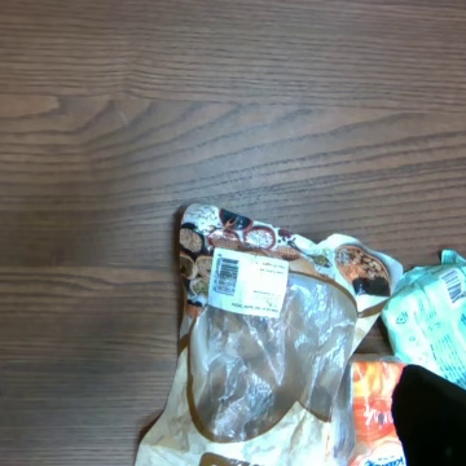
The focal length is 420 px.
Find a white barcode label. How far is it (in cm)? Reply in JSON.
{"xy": [249, 277], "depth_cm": 27.0}
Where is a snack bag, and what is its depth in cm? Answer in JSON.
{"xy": [281, 290], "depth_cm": 27.0}
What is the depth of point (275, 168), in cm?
31.6
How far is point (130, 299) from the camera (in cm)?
31.0
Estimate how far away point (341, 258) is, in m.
0.277
